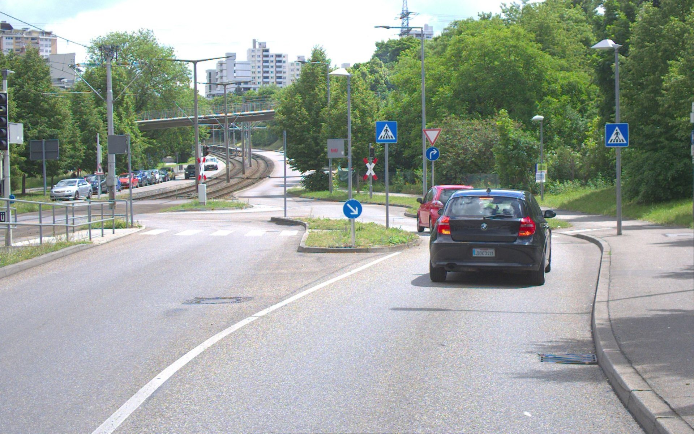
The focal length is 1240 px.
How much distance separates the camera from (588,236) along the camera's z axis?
34.0m

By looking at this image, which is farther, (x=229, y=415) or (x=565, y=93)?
(x=565, y=93)

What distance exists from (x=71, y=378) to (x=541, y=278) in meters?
9.46

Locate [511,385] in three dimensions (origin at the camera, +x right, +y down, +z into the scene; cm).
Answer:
(129, 132, 957)

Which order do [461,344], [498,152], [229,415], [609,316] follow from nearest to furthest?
[229,415] < [461,344] < [609,316] < [498,152]

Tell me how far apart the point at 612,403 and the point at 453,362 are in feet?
6.92

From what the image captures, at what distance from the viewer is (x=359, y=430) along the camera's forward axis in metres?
7.80

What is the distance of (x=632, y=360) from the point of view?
33.4ft

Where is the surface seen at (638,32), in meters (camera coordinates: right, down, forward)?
(11.91, -7.22, 50.12)

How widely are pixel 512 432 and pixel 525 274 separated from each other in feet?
33.5

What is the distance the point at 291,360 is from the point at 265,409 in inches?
91.5

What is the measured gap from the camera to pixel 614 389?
9.40 metres

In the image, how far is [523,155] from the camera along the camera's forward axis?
61.5 m

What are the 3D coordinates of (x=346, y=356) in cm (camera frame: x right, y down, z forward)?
(1, 127, 1101)

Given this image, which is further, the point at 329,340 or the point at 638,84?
the point at 638,84

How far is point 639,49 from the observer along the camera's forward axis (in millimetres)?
49561

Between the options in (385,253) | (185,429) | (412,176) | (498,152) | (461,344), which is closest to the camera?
(185,429)

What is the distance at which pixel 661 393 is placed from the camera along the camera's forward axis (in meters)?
8.64

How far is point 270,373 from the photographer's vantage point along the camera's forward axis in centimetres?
1010

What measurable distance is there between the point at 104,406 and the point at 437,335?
4.79m

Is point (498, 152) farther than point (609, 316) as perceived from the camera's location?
Yes

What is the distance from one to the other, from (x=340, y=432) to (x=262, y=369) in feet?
8.05

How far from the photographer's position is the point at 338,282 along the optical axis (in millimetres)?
18409
